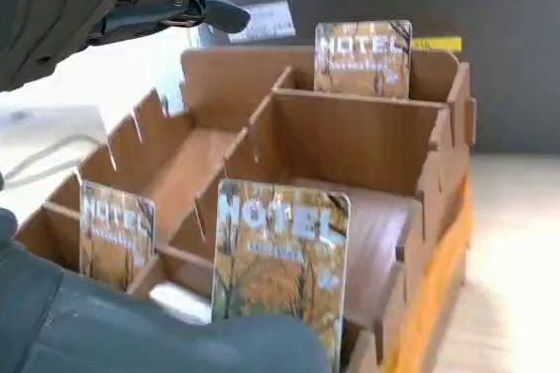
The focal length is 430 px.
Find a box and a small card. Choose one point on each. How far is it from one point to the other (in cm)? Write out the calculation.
Box: at (376, 148), depth ~ 20.4 cm
Small card: at (362, 57), depth ~ 20.8 cm
Gap in the image plane ~ 4.4 cm
Depth gap = 20.8 - 20.4 = 0.4 cm
Total distance = sqrt(gap in the image plane**2 + depth gap**2) = sqrt(4.4**2 + 0.4**2) = 4.4 cm
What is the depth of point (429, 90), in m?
0.205
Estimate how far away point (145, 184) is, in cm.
26.1
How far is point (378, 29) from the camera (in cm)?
20.6
